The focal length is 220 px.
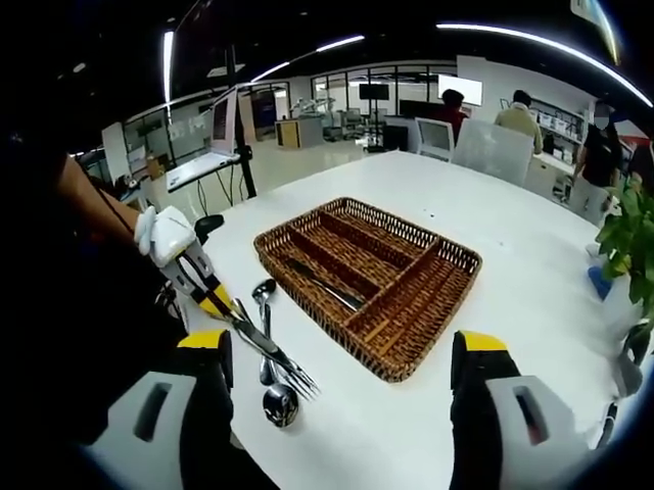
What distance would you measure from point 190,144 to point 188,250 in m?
7.097

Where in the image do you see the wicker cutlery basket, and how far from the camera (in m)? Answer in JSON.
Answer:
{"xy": [430, 328], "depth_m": 0.265}

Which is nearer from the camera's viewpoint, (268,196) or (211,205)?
(268,196)

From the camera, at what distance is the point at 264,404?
0.576ft

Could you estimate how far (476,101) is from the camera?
201.6cm

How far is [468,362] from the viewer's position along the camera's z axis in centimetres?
7.0

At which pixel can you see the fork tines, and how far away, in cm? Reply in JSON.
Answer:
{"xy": [301, 386], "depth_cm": 21.4}

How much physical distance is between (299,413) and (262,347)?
0.357 feet

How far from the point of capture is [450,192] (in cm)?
65.7

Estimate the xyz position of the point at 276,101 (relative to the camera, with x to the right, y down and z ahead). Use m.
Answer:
(-1.957, -4.334, 5.599)

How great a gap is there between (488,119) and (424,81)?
2.115 m

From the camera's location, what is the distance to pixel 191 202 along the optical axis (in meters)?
2.923

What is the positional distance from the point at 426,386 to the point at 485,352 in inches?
7.21

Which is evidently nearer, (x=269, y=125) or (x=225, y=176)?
(x=225, y=176)

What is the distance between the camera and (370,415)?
17.8 centimetres

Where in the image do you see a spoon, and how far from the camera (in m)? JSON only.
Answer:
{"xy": [278, 403], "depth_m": 0.174}

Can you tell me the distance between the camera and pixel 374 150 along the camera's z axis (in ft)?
14.306

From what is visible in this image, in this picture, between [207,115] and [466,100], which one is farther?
[207,115]

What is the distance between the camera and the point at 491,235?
17.41 inches

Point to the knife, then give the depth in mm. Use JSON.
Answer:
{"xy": [261, 343], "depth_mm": 262}

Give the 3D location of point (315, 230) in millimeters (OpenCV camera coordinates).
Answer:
(-53, -20, 488)

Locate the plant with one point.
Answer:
[628, 245]
